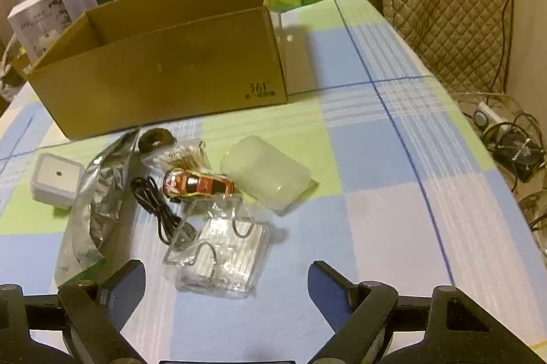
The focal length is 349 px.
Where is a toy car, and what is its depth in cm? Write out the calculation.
Location: (198, 183)
Edges: (161, 188), (227, 178)
Apparent size = √((227 − 161)² + (188 − 178)²) = 67 px
Actual size ≈ 6.2 cm
Distance from the camera = focal length × actual size / apparent size = 349 × 6.2 / 67 = 32.3 cm
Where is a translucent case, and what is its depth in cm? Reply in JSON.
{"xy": [264, 176], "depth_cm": 31.7}
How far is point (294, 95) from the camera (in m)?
0.425
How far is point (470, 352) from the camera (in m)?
0.052
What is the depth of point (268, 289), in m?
0.264
